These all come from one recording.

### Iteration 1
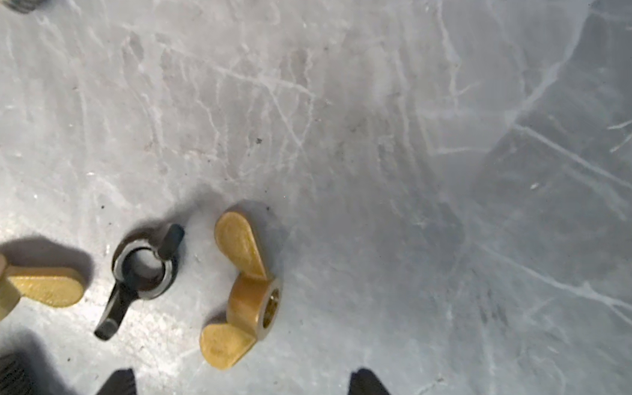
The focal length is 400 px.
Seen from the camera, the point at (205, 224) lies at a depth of 130mm.

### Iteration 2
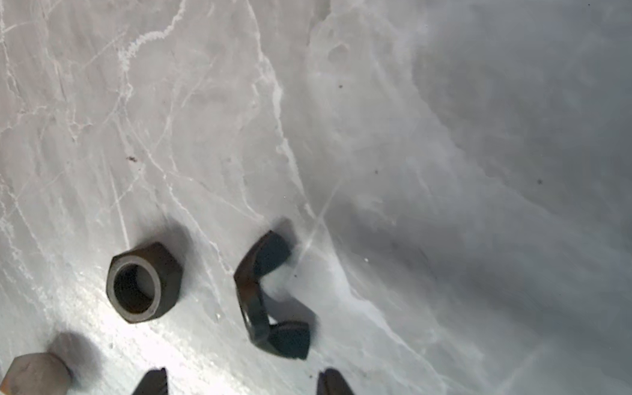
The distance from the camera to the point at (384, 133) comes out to 131mm.
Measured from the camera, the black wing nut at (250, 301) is 128mm away.
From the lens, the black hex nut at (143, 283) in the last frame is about 146mm away.
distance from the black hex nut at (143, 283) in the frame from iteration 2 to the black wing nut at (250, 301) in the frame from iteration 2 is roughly 48mm
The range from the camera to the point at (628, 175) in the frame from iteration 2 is 124mm.
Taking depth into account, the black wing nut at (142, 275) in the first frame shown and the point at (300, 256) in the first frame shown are 53mm apart.
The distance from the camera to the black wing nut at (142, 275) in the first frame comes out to 128mm.
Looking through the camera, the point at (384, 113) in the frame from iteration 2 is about 131mm away.
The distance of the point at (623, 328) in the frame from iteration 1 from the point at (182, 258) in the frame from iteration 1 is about 160mm.
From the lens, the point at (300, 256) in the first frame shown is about 140mm away.
